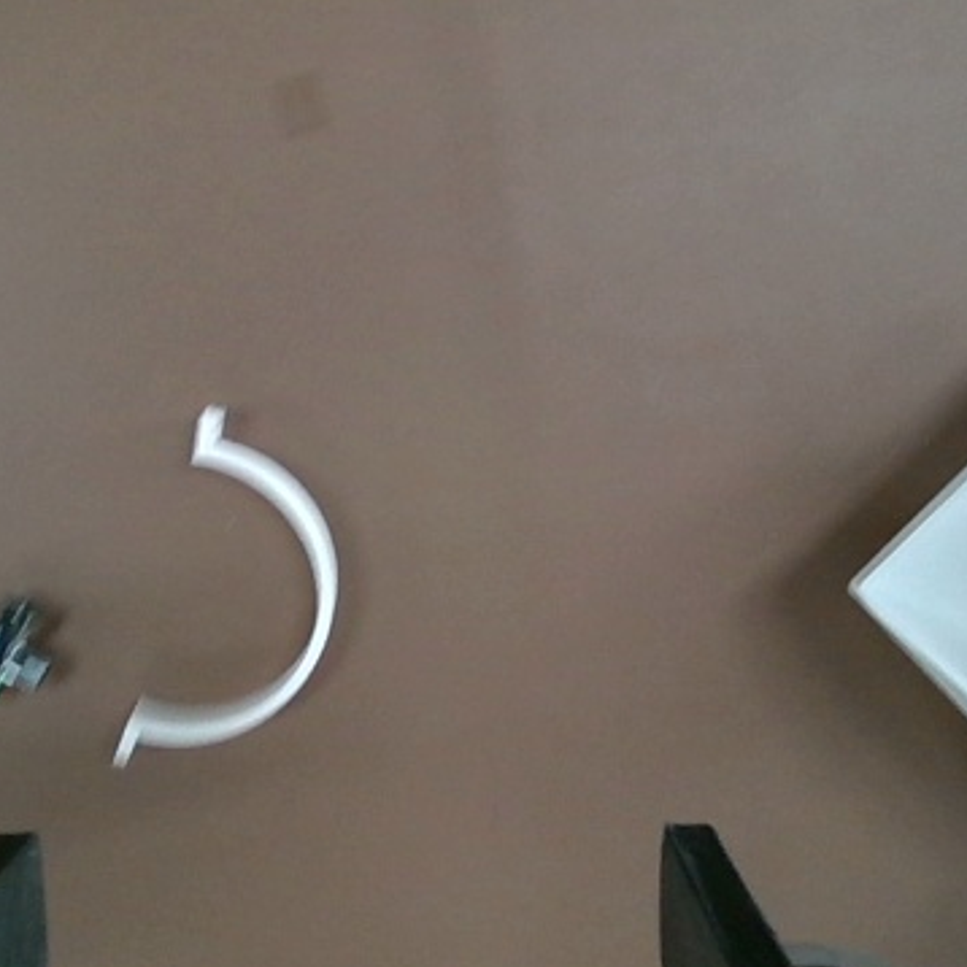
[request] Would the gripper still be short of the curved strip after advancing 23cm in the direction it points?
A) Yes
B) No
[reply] A
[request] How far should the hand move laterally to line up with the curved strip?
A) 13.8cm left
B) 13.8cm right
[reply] A
